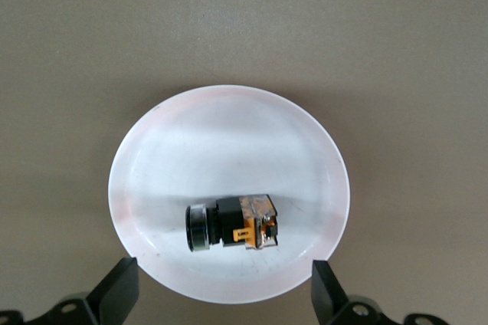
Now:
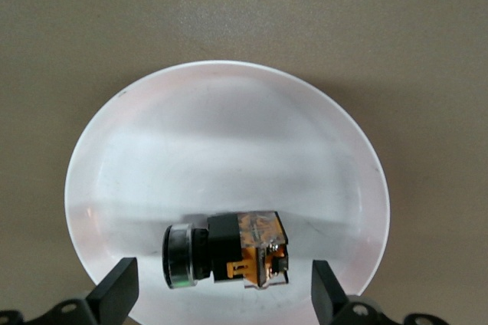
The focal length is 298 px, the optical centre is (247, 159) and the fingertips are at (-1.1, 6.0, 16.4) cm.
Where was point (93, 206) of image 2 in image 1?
[126, 194]
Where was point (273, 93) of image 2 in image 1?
[265, 107]
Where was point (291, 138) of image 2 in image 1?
[278, 139]
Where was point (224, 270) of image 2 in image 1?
[231, 236]
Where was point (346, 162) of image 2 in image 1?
[318, 156]
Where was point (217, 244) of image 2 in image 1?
[226, 216]
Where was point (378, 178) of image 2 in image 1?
[341, 168]
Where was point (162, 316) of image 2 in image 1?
[181, 280]
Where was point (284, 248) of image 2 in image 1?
[274, 219]
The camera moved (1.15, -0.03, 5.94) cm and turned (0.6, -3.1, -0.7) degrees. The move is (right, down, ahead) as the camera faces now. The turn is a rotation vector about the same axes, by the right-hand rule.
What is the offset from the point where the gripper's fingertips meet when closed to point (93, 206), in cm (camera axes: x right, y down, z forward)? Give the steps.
In image 1: (126, 194)
Lens distortion: small
With the camera's turn undone = (126, 194) rotated by (-0.6, 3.1, 0.7) degrees = (144, 195)
Shift in x = 144 − 93 = 51 px
Pixels from centre = 144 − 247 = -103 px
Depth = (focal length × move right − pixels from centre × move ahead) / shift = (298 × 1.15 − (-103) × 5.94) / 51 = (342.7 − (-611.82)) / 51 = 954.52 / 51 = 18.7 cm
Right of the camera = (x − centre x) × depth / focal length = (93 − 247) × 18.7 / 298 = -9.7 cm
Down from the camera = (y − centre y) × depth / focal length = (206 − 159) × 18.7 / 298 = 2.9 cm
From the fingertips = (right, down, depth) − fingertips = (-9.7, 2.9, 18.7) − (-1.1, 6.0, 16.4) = (-8.6, -3.1, 2.3) cm
Is that point where the fingertips would close? no
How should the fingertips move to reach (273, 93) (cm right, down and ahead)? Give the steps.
In image 1: (265, 107)
Lens distortion: small
With the camera's turn undone = (265, 107) rotated by (-0.6, 3.1, 0.7) degrees = (282, 110)
Shift in y = 110 − 93 = 17 px
Pixels from centre = 110 − 159 = -49 px
Depth = (focal length × move down − pixels from centre × move ahead) / shift = (298 × (-0.03) − (-49) × 5.94) / 17 = (-8.94 − (-291.06)) / 17 = 282.12 / 17 = 16.6 cm
Right of the camera = (x − centre x) × depth / focal length = (273 − 247) × 16.6 / 298 = 1.4 cm
Down from the camera = (y − centre y) × depth / focal length = (93 − 159) × 16.6 / 298 = -3.7 cm
From the fingertips = (right, down, depth) − fingertips = (1.4, -3.7, 16.6) − (-1.1, 6.0, 16.4) = (2.5, -9.7, 0.2) cm
Is that point where the fingertips would close? no
